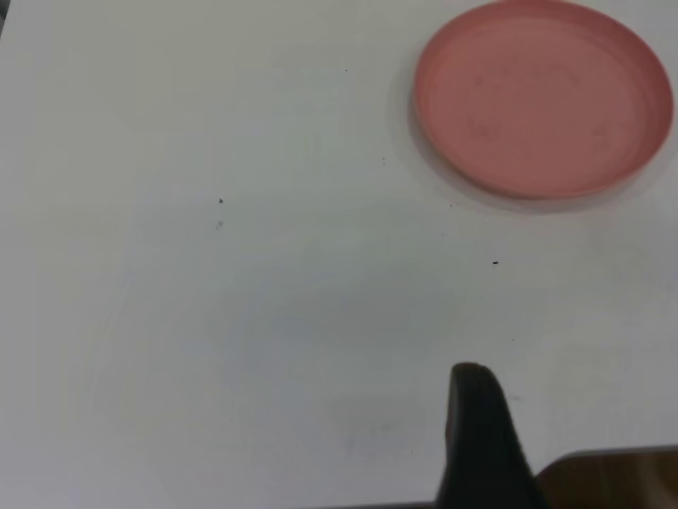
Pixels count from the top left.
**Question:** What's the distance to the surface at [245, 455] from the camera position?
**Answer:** It's roughly 41.1 cm from the lens.

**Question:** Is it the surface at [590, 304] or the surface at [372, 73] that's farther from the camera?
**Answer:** Farther: the surface at [372, 73]

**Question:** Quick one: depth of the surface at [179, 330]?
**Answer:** Somewhere near 45.2 cm.

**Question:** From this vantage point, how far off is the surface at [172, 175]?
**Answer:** 51.1 cm.

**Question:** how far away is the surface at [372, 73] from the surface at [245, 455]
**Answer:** Roughly 32.5 cm.

